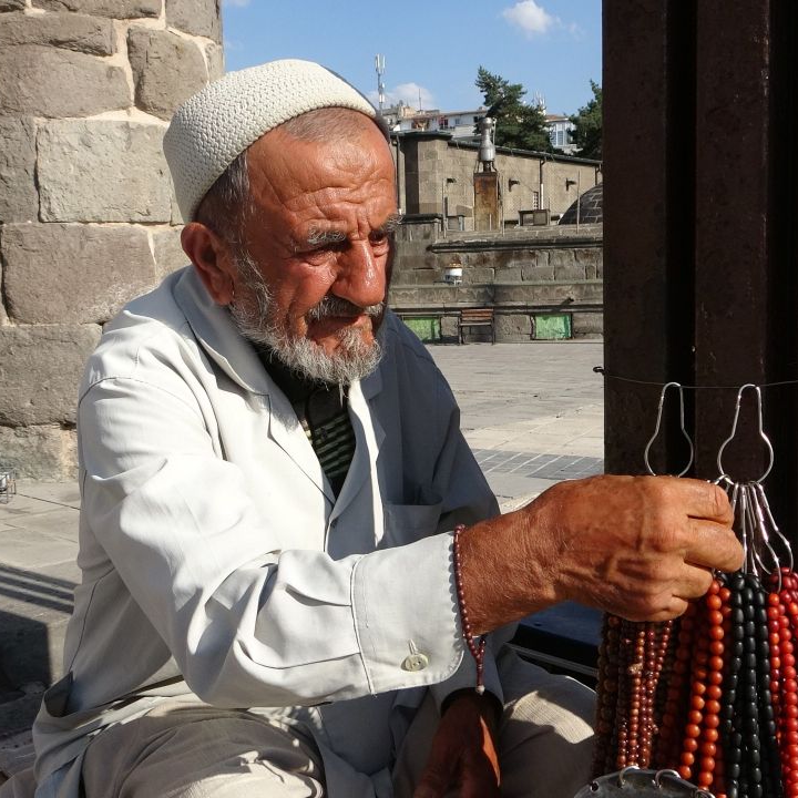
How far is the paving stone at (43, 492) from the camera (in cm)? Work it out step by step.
Endpoints: (17, 485), (79, 496)
True span: about 31.2 cm
Span in pixels = sqrt((79 - 17)^2 + (496 - 485)^2) = 63 px
Focal length: about 1060 px
Distance = focal length * true span / span in pixels = 1060 * 31.2 / 63 = 525.0 cm
